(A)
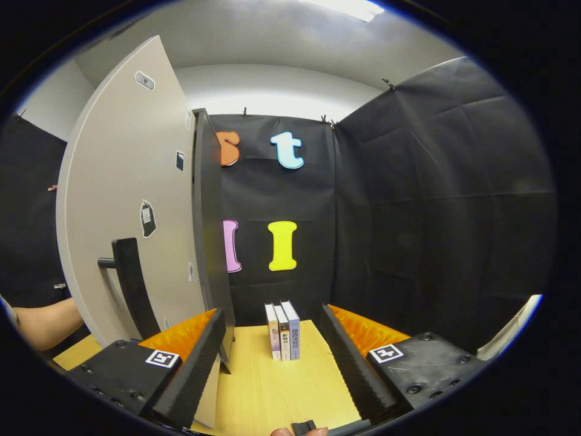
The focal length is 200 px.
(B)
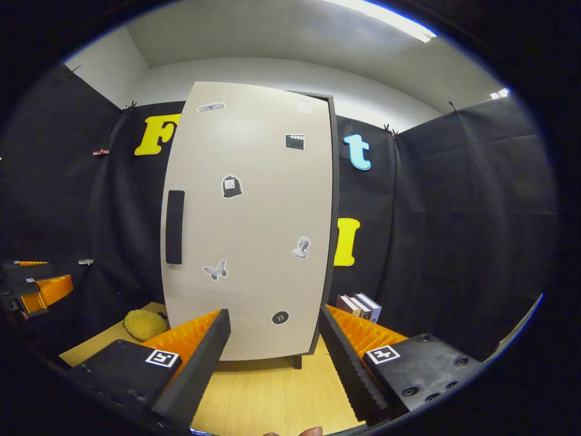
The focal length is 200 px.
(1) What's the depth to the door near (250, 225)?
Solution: 33.4 cm
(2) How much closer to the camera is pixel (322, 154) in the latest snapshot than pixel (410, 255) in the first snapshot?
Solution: 24.4 cm
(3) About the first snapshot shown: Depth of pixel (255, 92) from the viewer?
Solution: 101.1 cm
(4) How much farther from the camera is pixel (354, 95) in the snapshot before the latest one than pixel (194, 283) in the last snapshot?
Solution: 96.1 cm
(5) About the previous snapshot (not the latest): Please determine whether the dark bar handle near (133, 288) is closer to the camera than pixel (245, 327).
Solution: yes
